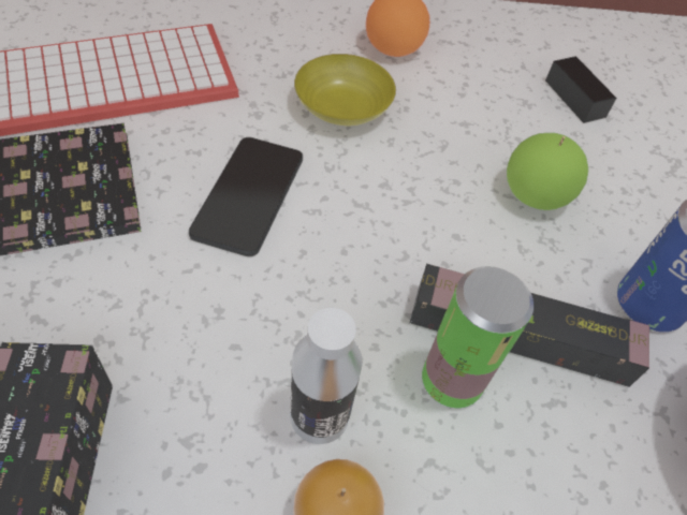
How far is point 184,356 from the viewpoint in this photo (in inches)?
20.51

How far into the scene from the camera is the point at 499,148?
0.703 metres

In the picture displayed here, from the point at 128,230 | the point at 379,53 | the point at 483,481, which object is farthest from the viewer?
the point at 379,53

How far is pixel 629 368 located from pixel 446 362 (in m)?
0.169

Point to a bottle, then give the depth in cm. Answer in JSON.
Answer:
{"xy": [324, 377], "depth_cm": 40.2}

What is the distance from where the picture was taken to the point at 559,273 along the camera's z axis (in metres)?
0.606

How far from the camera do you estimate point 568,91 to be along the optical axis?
74.8 centimetres

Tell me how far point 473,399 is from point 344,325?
16.8 cm

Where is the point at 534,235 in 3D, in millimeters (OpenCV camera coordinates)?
(192, -22, 632)

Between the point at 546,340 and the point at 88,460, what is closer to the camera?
the point at 88,460

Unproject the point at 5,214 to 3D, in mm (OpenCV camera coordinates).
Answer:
(-309, -40, 573)

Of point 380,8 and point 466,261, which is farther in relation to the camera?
point 380,8

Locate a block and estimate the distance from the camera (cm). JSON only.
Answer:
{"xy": [580, 89], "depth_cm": 72.9}

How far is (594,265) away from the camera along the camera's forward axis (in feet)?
2.019

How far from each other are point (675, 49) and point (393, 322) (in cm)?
60.3

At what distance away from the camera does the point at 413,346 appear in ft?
1.789

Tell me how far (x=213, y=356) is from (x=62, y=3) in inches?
21.45

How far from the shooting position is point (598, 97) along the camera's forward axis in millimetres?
722

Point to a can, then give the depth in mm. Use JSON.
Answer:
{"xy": [476, 335], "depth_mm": 418}

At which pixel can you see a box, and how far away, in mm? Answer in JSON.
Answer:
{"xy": [553, 332], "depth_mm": 521}

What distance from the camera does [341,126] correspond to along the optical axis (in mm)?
703
